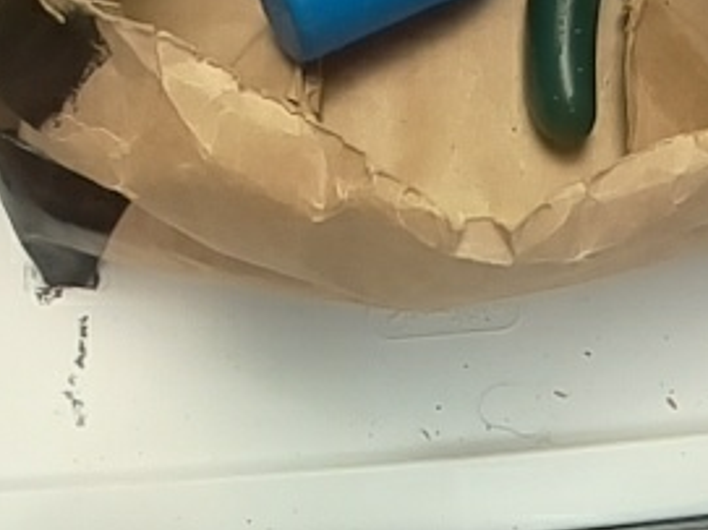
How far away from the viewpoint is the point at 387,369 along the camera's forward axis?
10.81 inches

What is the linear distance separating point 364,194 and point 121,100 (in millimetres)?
55

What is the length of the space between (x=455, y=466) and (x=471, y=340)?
0.040m

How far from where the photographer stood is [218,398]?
0.275 m

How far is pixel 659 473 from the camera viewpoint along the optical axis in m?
0.266

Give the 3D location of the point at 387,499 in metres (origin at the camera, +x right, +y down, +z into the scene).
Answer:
(0.011, 0.074, 0.268)

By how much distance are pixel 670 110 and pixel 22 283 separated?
0.711 feet

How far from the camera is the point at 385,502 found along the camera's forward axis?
0.879 ft

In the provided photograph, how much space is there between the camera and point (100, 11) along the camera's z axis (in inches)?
6.44

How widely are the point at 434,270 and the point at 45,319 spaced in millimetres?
167

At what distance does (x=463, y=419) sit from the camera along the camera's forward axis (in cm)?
27.1

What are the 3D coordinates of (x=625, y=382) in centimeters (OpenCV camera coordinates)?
(8.6, 3.7, 27.0)

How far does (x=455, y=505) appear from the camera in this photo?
26.7 centimetres

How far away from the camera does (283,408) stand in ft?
0.899

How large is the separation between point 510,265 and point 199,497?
15.9 centimetres

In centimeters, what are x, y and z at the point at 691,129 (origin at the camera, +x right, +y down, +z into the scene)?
(10.7, -4.4, 27.4)

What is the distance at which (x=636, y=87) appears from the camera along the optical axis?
0.901ft
